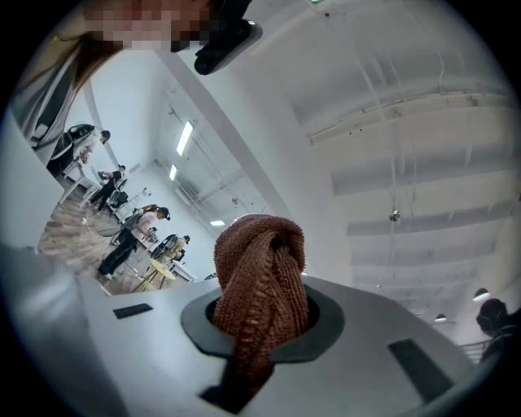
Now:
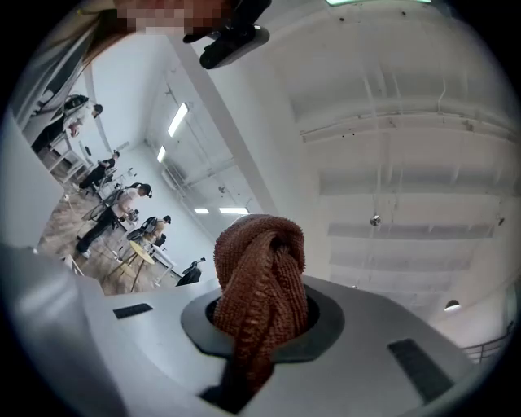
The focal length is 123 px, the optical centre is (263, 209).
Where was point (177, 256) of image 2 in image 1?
[197, 269]
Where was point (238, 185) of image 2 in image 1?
[250, 195]
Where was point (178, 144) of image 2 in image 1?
[188, 161]
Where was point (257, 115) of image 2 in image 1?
[262, 125]
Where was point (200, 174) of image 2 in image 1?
[213, 188]
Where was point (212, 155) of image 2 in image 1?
[222, 168]
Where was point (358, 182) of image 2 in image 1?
[372, 178]
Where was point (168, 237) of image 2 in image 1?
[186, 251]
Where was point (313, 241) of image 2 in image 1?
[332, 244]
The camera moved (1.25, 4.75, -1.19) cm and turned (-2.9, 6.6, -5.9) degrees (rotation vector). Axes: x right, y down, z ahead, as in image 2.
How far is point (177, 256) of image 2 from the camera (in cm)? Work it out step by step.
Same point in image 1: (197, 269)
Lens distortion: too large to triangulate
Depth ≈ 545.7 cm
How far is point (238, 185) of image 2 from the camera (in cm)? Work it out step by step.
Same point in image 1: (250, 195)
Lens distortion: small
Without the rotation = (250, 195) rotated by (2.9, -6.6, 5.9) degrees = (237, 186)
Disparity in x = 237 − 238 = -1 px, too small to triangulate
Depth ≈ 383.5 cm
